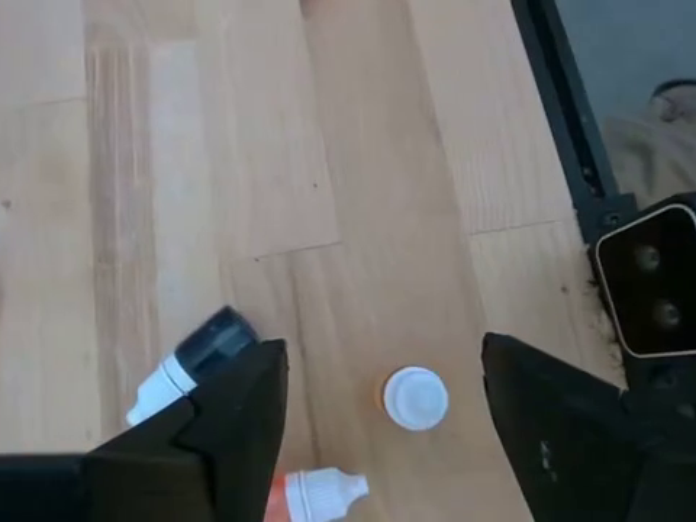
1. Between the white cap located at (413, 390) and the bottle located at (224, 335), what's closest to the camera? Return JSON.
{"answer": "white cap"}
